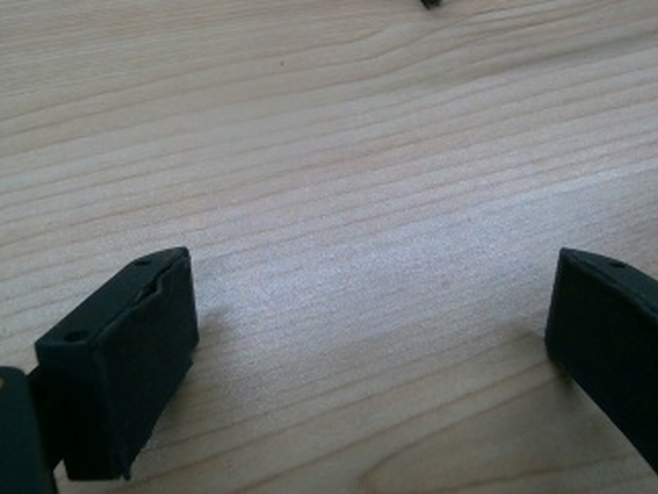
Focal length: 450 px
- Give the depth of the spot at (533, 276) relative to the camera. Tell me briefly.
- It's roughly 111 mm from the lens.
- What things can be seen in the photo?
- Two black gripper fingers, a wood-grain surface, and part of a small dark object at the top edge.
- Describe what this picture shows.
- Two dark gripper fingers are held apart over a mostly bare, light wood-grain surface, with a bit of something dark just visible at the top edge.
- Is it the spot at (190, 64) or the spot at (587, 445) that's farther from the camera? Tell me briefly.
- The spot at (190, 64) sits farther back.
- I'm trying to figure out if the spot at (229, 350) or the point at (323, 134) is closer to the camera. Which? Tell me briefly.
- Should be the spot at (229, 350).
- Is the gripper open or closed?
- The gripper is open, with a wide gap between its two fingers.
